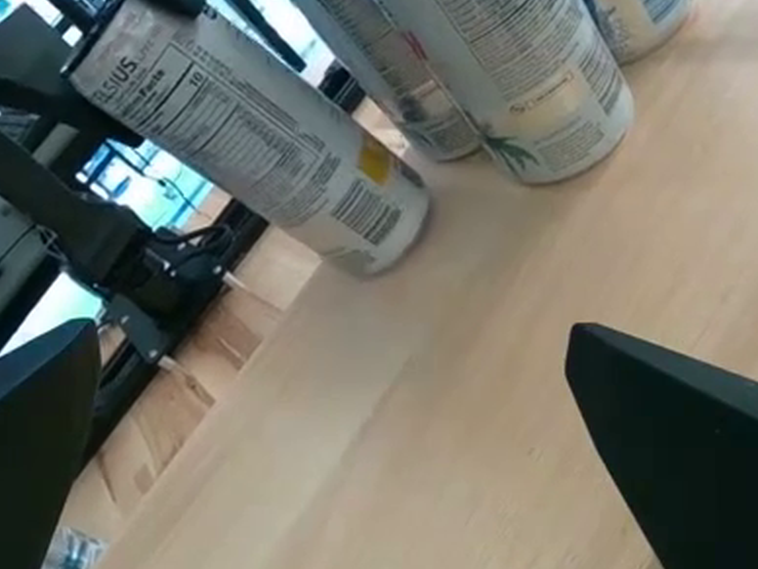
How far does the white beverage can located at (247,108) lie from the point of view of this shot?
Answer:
22.4 cm.
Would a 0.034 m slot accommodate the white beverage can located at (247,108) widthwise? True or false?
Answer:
False.
